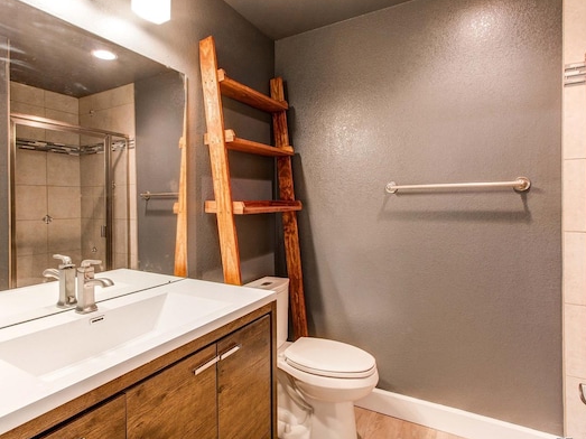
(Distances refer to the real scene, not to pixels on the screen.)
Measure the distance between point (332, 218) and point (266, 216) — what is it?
44 cm

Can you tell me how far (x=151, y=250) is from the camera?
4.59 ft

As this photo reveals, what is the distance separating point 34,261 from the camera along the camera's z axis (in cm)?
98

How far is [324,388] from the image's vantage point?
4.86 ft

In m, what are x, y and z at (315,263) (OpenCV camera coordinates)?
(0.14, 0.29, 2.14)

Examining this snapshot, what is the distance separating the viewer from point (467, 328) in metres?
1.79

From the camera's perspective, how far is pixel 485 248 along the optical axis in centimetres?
174

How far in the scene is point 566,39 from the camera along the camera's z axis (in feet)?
5.08

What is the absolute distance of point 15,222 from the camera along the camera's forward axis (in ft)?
3.05

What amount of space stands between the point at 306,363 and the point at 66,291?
3.49 ft

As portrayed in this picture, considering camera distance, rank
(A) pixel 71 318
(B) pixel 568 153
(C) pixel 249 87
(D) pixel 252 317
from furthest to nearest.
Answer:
(C) pixel 249 87
(B) pixel 568 153
(D) pixel 252 317
(A) pixel 71 318

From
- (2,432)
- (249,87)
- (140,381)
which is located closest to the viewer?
(2,432)

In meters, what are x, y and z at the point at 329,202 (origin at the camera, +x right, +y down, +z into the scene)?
(0.23, -0.11, 2.09)

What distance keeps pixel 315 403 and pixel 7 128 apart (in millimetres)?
1674

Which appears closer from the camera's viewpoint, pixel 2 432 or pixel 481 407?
pixel 2 432

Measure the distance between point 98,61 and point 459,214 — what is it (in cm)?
182

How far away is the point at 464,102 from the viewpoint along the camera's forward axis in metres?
1.75

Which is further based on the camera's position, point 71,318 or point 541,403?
point 541,403

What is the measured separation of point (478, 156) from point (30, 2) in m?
1.98

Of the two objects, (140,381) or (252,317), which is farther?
(252,317)

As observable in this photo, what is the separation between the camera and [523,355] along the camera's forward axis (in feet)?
5.56

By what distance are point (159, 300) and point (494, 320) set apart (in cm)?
163

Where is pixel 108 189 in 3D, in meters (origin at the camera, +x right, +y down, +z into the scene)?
(-0.73, -0.12, 1.22)
